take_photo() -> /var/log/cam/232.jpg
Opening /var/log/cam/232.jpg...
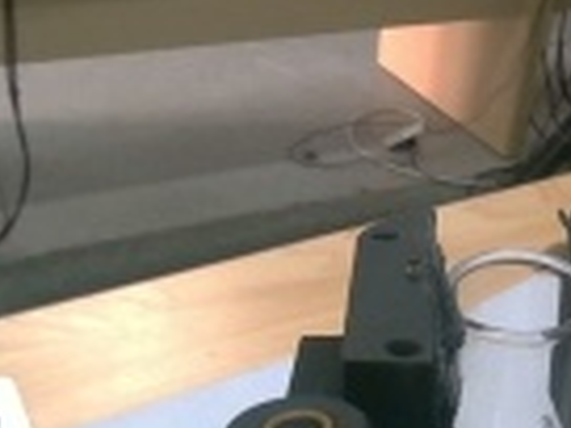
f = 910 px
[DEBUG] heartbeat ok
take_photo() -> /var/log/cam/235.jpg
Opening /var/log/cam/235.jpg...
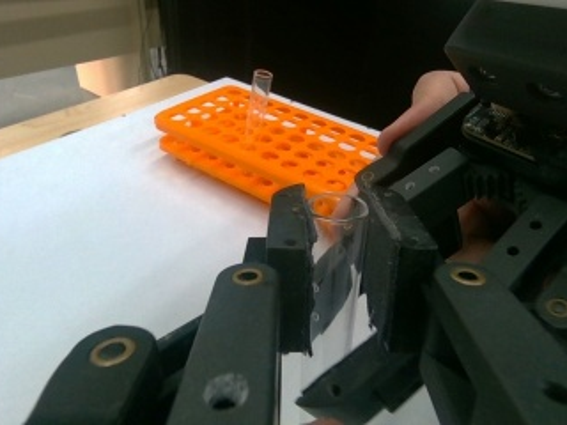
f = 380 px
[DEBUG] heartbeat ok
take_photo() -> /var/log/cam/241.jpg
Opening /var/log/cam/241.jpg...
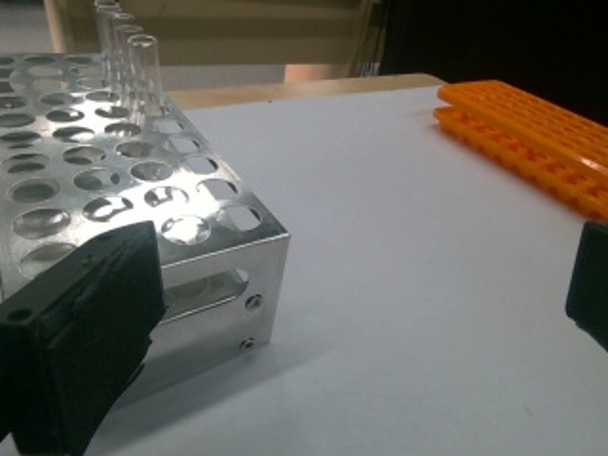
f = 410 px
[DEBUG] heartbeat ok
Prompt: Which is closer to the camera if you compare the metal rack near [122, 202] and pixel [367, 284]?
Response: metal rack near [122, 202]

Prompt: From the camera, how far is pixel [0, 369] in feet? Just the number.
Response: 0.2

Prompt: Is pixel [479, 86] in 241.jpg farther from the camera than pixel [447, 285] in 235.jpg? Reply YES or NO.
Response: YES.

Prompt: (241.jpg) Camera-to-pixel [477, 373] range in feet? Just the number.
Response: 0.7

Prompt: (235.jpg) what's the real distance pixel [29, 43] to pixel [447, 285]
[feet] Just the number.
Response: 5.8

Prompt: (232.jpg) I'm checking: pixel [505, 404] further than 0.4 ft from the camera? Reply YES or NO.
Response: NO.

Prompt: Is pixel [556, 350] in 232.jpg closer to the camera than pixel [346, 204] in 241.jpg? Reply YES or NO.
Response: YES.

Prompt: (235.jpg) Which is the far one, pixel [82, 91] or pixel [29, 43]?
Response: pixel [82, 91]

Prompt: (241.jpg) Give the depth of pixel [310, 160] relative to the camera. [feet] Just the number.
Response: 1.2

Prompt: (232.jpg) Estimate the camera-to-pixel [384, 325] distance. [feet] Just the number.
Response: 0.3

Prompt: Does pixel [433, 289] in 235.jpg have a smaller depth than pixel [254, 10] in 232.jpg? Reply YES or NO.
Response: YES.

